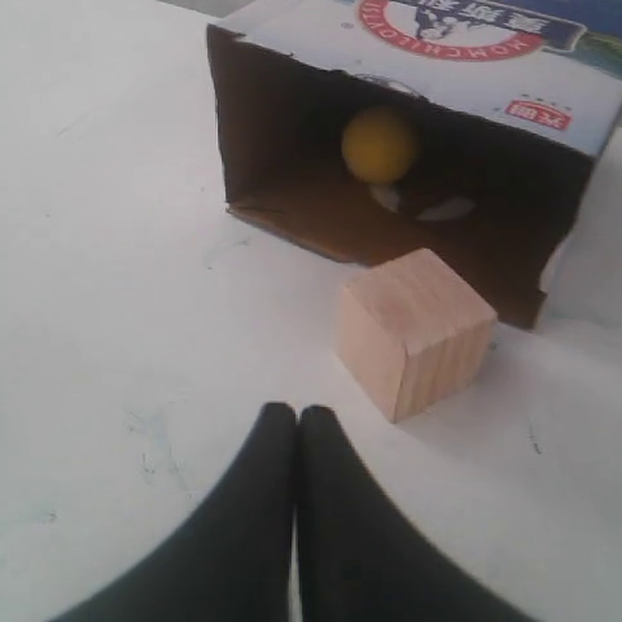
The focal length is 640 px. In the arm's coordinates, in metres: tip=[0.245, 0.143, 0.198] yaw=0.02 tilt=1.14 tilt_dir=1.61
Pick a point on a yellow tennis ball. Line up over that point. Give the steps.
Yellow tennis ball: at (379, 139)
Spot straight below the gripper: below the image
Offset right in the image ~ 0.055 m
Offset up in the image ~ 0.329 m
Image right, in the arm's axes = (cos(yaw), sin(yaw)) = (cos(0.02), sin(0.02)) = (1.000, 0.020)
Image up, in the arm's axes = (-sin(yaw), cos(yaw)) = (-0.020, 1.000)
Move = offset right * image right + offset up * image up = 0.055 * (1.000, 0.020) + 0.329 * (-0.020, 1.000) = (0.048, 0.330) m
New position = tip + move = (0.245, 0.143) + (0.048, 0.330) = (0.293, 0.473) m
Distance to move = sqrt(0.048**2 + 0.330**2) = 0.333 m
Lined up before the move (within 0.02 m)? 0.333 >= 0.02, so no
